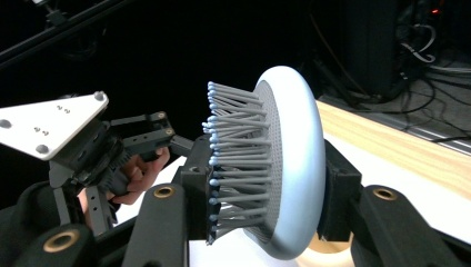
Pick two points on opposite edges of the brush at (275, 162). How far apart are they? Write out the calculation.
Physical size ≈ 3.6 cm
Endpoints: (210, 165), (325, 160)
Size in pixels = √((325 − 210)² + (165 − 160)²) = 115 px
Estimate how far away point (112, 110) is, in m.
1.051
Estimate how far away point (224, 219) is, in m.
0.080
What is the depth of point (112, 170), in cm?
23.0
